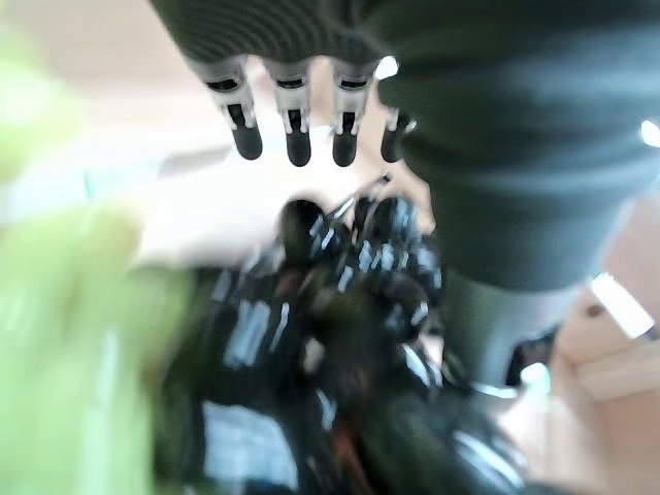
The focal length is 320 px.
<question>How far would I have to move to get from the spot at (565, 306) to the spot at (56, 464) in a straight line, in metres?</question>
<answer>0.15 m</answer>
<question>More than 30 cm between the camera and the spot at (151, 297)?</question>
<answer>nope</answer>
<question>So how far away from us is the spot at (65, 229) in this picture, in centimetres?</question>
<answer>13 cm</answer>
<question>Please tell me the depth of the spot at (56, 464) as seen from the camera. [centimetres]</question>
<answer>9 cm</answer>
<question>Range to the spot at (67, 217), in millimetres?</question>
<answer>137 mm</answer>
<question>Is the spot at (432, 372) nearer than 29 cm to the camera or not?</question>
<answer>yep</answer>
